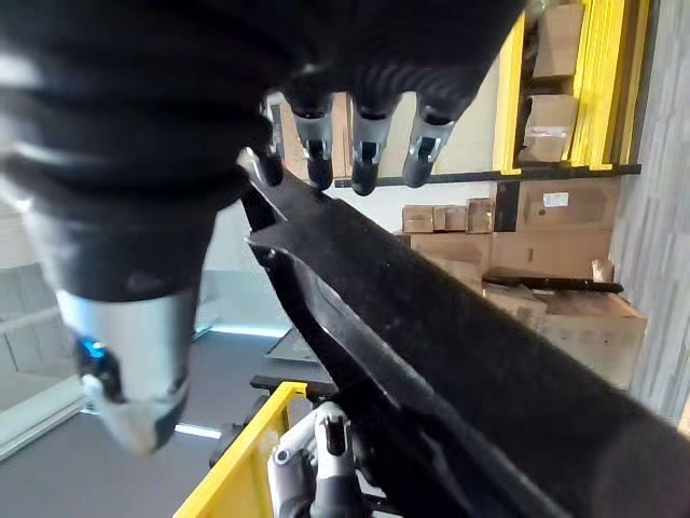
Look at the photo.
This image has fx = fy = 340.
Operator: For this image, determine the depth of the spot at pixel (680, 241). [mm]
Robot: ~1125mm.
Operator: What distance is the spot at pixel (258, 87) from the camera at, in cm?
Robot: ~8.0cm.
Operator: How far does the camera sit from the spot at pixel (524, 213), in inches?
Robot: ~62.1in.
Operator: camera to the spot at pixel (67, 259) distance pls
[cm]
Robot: ~9.1cm.
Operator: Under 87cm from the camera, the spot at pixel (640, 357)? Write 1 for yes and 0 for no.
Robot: 0
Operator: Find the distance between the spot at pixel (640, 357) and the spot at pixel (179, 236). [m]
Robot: ~1.722m.
